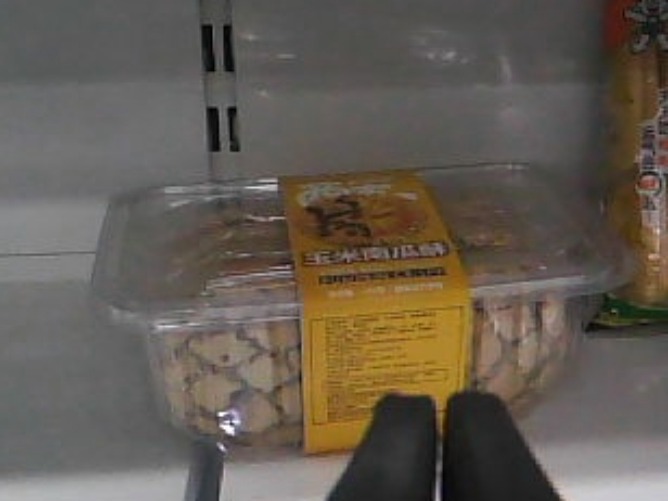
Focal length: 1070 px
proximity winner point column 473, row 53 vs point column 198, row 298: Point column 198, row 298.
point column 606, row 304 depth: 586 mm.
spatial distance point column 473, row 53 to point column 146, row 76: 191 mm.
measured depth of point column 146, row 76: 628 mm.
